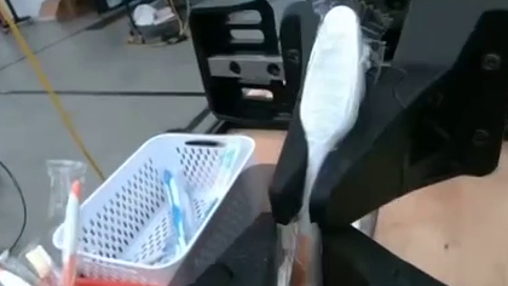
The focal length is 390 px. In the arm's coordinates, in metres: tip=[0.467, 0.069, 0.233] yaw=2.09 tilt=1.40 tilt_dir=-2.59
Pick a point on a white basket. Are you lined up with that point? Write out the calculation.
White basket: at (126, 217)
Where the gripper would land if it went straight down: (293, 225)
Gap right in the picture ≈ -0.193 m
Gap up in the picture ≈ 0.266 m
Picture right, in the arm's axes = (cos(yaw), sin(yaw)) = (cos(2.09), sin(2.09)) = (-0.496, 0.868)
Picture up, in the arm's axes = (-sin(yaw), cos(yaw)) = (-0.868, -0.496)
Move = gap right · picture right + gap up · picture up = -0.193 · (-0.496, 0.868) + 0.266 · (-0.868, -0.496) = (-0.135, -0.299) m
Goal = tip + move = (0.467, 0.069) + (-0.135, -0.299) = (0.332, -0.230) m
Distance to move = √((-0.135)² + (-0.299)²) = 0.328 m
Lined up (within 0.02 m)? 0.328 ≥ 0.02, so no
